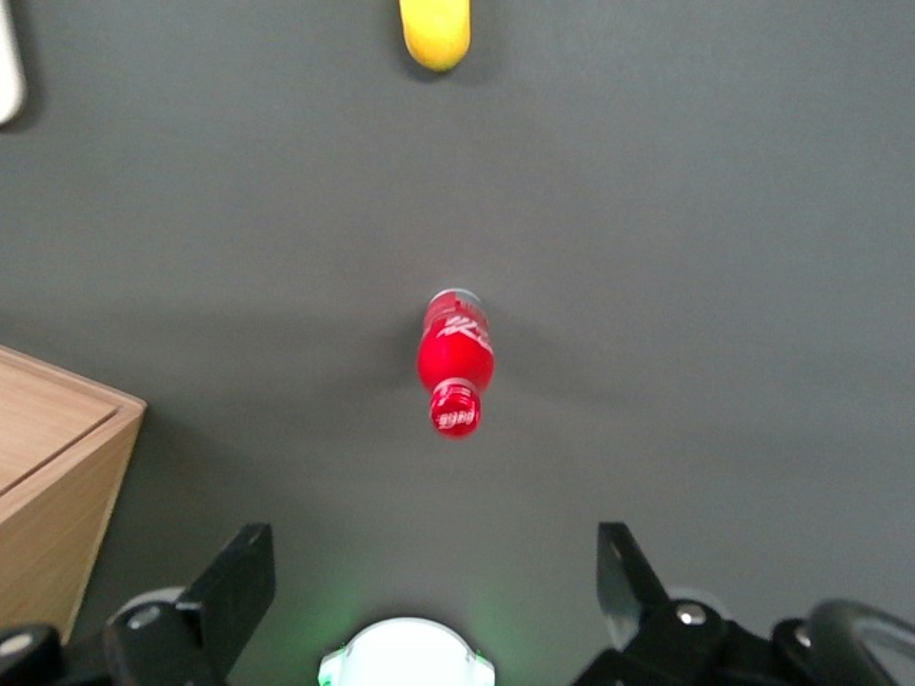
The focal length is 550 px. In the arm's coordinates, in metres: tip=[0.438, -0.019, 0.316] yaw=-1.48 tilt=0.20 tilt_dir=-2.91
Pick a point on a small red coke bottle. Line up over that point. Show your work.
Small red coke bottle: at (455, 363)
Going straight down, the gripper lands at: (442, 285)
Error right in the image ≈ 0.009 m
Error up in the image ≈ -0.016 m
Image right, in the arm's axes = (cos(yaw), sin(yaw)) = (cos(-1.48), sin(-1.48)) = (0.091, -0.996)
Image up, in the arm's axes = (-sin(yaw), cos(yaw)) = (0.996, 0.091)
Move = error right × image right + error up × image up = 0.009 × (0.091, -0.996) + (-0.016) × (0.996, 0.091) = (-0.015, -0.010) m
New position = tip + move = (0.438, -0.019) + (-0.015, -0.010) = (0.423, -0.029) m
Length of the move = √((-0.015)² + (-0.010)²) = 0.018 m
Lined up already (within 0.02 m)? 0.018 < 0.02, so yes
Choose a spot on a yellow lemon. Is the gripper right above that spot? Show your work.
Yellow lemon: at (436, 25)
Going straight down, the gripper lands at: (442, 285)
Error right in the image ≈ 0.002 m
Error up in the image ≈ 0.183 m
Image right, in the arm's axes = (cos(yaw), sin(yaw)) = (cos(-1.48), sin(-1.48)) = (0.091, -0.996)
Image up, in the arm's axes = (-sin(yaw), cos(yaw)) = (0.996, 0.091)
Move = error right × image right + error up × image up = 0.002 × (0.091, -0.996) + 0.183 × (0.996, 0.091) = (0.182, 0.015) m
New position = tip + move = (0.438, -0.019) + (0.182, 0.015) = (0.620, -0.004) m
Length of the move = √(0.182² + 0.015²) = 0.183 m
Lined up (within 0.02 m)? 0.183 ≥ 0.02, so no
